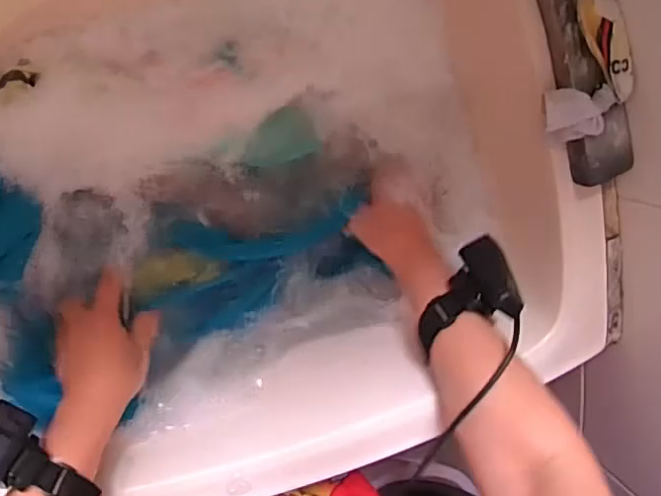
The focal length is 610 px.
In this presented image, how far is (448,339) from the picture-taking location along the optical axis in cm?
47.6

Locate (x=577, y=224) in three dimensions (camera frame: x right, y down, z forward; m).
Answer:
(0.218, -0.012, 0.501)

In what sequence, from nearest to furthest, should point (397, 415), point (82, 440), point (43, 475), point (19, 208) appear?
point (43, 475)
point (82, 440)
point (19, 208)
point (397, 415)

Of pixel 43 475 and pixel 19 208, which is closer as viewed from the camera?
pixel 43 475

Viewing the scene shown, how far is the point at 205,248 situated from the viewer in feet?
1.715

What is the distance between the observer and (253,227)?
51.8cm

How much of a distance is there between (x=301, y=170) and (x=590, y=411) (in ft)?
1.451

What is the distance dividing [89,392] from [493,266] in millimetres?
323

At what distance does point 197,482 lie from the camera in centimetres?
46.4

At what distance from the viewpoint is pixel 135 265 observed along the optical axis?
1.637ft

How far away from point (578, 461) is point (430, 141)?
314 mm

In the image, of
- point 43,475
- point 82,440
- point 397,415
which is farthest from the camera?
point 397,415

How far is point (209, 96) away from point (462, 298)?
261mm

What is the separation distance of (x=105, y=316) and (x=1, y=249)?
0.106 m

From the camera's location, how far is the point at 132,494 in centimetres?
44.9

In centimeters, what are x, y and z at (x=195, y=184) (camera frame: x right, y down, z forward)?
(-11.6, -5.4, 50.9)

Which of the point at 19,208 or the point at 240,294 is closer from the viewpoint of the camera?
the point at 19,208

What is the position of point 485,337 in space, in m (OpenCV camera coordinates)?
(0.124, 0.072, 0.464)

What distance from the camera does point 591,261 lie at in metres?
0.516

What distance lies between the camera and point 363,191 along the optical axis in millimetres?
545

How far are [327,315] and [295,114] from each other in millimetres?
190

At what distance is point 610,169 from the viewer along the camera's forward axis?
46.3 cm

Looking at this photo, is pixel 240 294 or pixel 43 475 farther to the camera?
pixel 240 294
